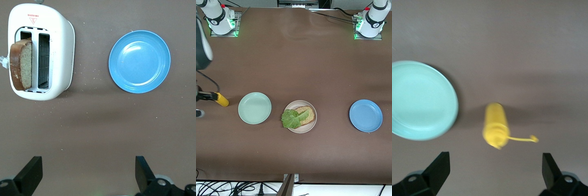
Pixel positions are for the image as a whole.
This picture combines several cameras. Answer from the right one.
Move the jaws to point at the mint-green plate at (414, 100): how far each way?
223 mm left, 28 mm up
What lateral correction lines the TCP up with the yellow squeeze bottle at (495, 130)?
11 mm left
